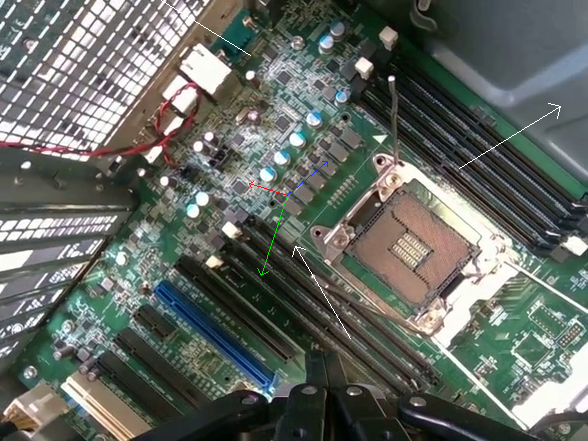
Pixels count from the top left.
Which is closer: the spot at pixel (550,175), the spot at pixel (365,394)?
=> The spot at pixel (365,394) is in front.
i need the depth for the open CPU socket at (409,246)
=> Roughly 8.4 inches.
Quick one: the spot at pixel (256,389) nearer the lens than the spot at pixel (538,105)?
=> no
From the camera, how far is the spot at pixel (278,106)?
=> Its depth is about 8.5 inches.
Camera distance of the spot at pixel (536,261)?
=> That's 8.2 inches.
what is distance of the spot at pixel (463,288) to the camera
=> The camera is 8.1 inches from the spot at pixel (463,288).
